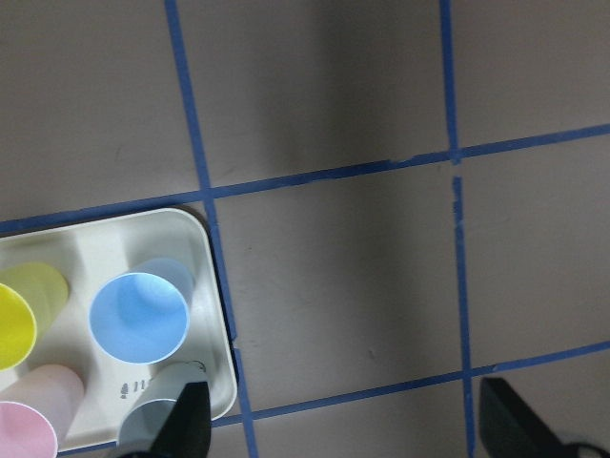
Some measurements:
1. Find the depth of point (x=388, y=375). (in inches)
18.6 in
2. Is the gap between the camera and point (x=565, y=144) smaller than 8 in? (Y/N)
N
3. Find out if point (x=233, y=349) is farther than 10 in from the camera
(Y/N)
Y
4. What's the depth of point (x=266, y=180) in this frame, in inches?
16.3 in
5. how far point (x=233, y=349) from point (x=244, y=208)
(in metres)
0.146 m
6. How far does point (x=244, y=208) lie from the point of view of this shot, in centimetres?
41.9 cm
